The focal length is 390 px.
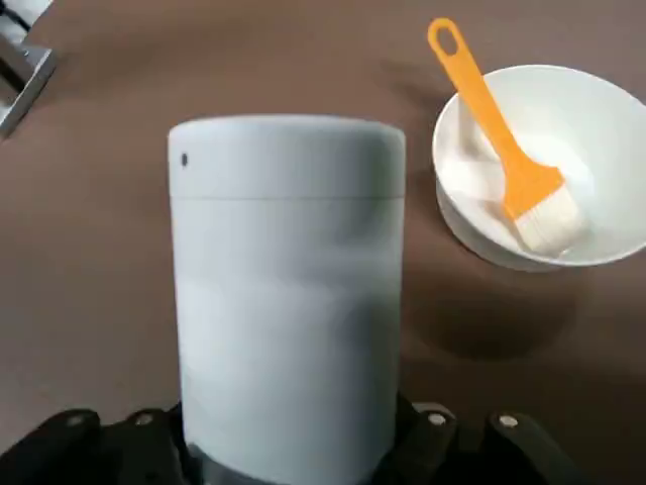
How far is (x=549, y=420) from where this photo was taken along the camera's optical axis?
0.642ft

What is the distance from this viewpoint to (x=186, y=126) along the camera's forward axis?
7.6cm

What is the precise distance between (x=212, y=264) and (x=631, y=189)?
0.224 m

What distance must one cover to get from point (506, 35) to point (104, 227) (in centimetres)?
31.9

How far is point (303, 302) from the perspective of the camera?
0.076 meters

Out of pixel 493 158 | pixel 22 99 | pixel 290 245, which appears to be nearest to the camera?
pixel 290 245

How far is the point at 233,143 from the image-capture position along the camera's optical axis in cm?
7.0

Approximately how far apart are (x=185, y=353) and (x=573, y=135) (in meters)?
0.241

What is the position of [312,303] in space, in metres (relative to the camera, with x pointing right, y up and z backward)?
(-0.002, -0.011, -0.076)

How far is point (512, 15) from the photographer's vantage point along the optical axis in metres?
0.302

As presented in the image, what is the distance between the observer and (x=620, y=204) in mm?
204

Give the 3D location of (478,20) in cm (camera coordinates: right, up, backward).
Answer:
(12.0, 17.7, -30.2)

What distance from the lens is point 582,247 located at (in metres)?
0.207

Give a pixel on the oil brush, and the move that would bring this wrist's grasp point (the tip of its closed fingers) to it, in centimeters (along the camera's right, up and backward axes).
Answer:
(503,151), offset (10.7, 10.4, -5.9)

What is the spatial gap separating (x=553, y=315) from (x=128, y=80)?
1.084ft

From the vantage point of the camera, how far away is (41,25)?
321mm

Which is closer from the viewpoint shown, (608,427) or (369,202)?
(369,202)

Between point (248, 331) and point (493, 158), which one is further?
point (493, 158)
